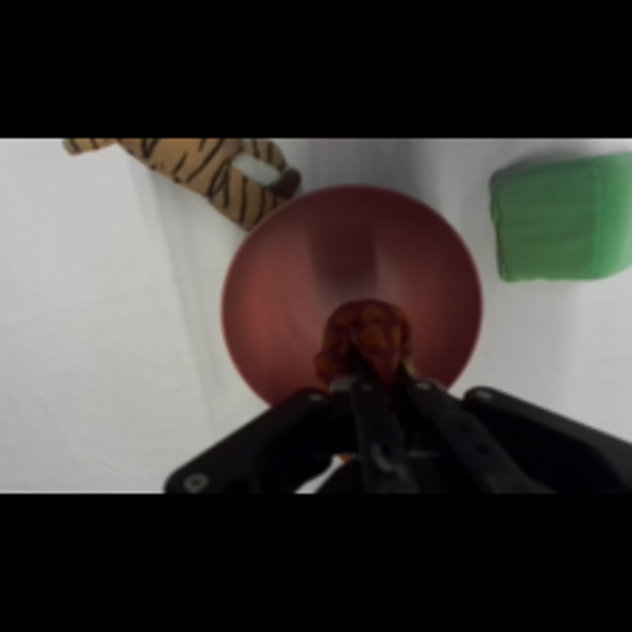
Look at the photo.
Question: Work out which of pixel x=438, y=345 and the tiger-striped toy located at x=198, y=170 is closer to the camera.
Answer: The tiger-striped toy located at x=198, y=170

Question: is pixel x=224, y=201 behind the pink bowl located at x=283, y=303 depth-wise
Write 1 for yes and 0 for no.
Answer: 0

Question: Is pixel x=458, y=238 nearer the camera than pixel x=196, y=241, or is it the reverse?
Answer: Pixel x=458, y=238

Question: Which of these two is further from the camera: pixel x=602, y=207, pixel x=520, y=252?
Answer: Pixel x=520, y=252

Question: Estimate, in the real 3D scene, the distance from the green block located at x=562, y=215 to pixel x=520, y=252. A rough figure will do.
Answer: 3 centimeters

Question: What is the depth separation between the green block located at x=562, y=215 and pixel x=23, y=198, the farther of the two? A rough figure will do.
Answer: 5 centimeters

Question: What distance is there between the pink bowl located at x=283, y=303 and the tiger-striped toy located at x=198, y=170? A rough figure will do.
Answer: 12 centimeters

